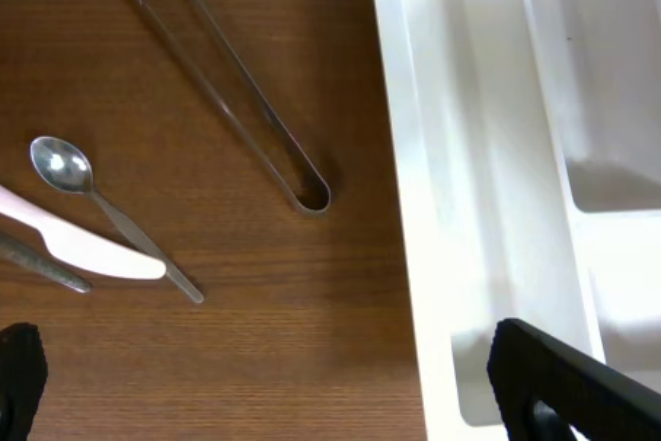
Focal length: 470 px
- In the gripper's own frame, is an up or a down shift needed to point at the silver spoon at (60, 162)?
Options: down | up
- down
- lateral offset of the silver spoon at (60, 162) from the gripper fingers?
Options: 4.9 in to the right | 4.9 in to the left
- 4.9 in to the left
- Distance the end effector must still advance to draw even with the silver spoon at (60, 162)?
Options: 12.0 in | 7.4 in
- 7.4 in
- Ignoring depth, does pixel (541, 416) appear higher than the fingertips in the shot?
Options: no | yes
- no
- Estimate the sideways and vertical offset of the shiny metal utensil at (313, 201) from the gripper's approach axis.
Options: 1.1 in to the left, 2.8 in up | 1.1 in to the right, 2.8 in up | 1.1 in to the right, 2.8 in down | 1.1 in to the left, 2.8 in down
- 1.1 in to the right, 2.8 in down
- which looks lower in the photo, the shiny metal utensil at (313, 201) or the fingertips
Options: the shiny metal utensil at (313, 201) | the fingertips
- the fingertips
